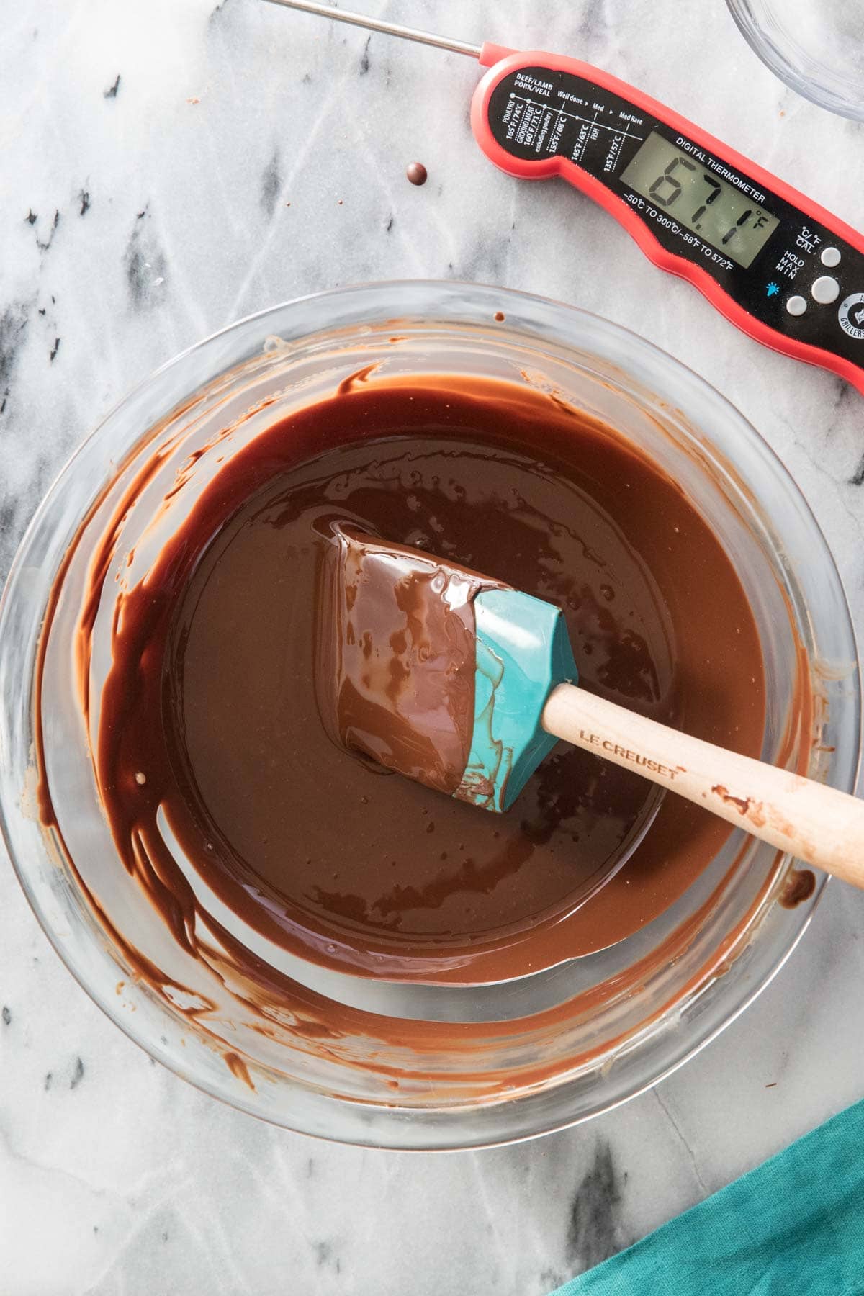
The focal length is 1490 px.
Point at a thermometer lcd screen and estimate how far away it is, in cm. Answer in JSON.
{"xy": [700, 199], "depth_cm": 34.4}
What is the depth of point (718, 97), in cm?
35.1
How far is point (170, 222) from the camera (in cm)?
35.1
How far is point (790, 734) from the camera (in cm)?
33.8
